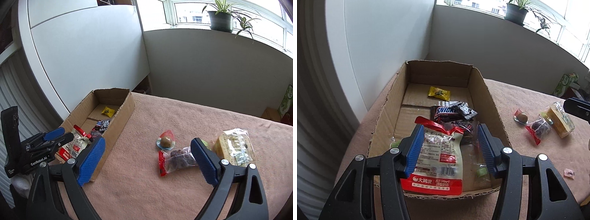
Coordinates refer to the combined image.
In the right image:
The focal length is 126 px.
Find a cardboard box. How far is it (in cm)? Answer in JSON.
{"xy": [494, 111], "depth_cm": 19.1}
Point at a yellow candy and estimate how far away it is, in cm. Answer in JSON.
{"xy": [438, 93], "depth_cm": 26.8}
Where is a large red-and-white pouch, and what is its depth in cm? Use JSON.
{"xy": [439, 154], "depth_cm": 14.1}
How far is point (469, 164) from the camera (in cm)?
16.8
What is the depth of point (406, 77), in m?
0.272
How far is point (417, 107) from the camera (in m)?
0.243
